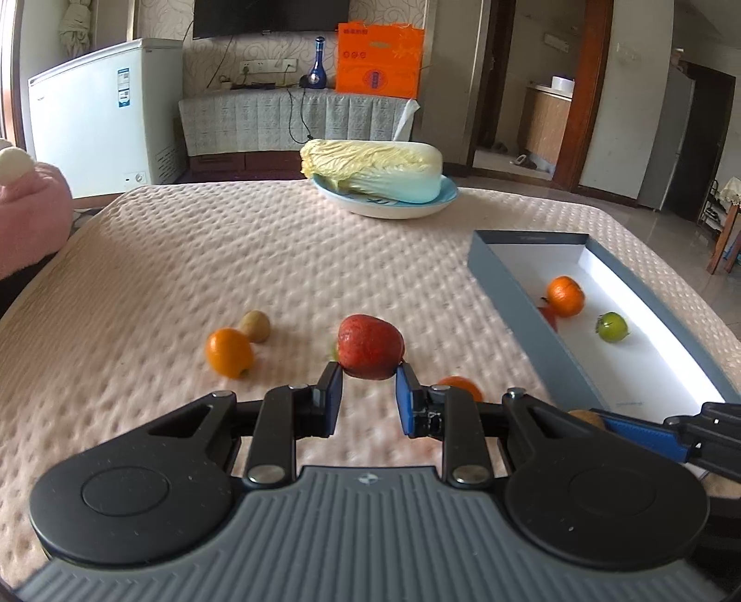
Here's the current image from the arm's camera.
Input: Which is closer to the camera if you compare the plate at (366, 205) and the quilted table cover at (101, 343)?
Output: quilted table cover
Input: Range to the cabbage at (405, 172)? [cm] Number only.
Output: 42.3
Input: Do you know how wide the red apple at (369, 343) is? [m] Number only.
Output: 0.030
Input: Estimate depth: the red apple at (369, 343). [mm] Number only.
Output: 147
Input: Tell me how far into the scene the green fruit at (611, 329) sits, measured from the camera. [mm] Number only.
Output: 254
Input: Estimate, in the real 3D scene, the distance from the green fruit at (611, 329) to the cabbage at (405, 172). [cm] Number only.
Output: 30.3
